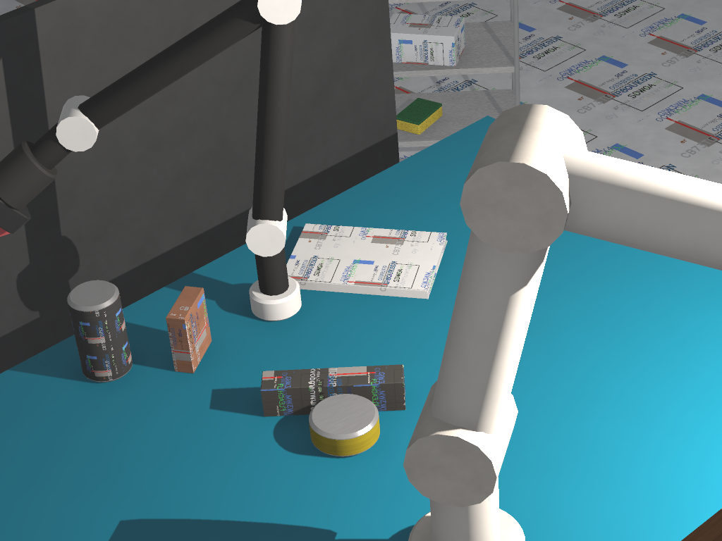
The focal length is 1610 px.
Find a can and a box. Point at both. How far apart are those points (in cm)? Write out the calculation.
Can: pixel (344, 425), depth ~ 193.5 cm
Box: pixel (330, 382), depth ~ 198.8 cm
Difference in the image plane ~ 5.0 cm
Depth difference = 198.8 - 193.5 = 5.3 cm
Distance = sqrt(difference in the image plane**2 + depth difference**2) = sqrt(5.0**2 + 5.3**2) = 7.3 cm
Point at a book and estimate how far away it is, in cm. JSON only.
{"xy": [366, 260], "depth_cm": 226.0}
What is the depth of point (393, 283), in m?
2.208
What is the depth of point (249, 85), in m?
2.553
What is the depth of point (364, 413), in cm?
195.0
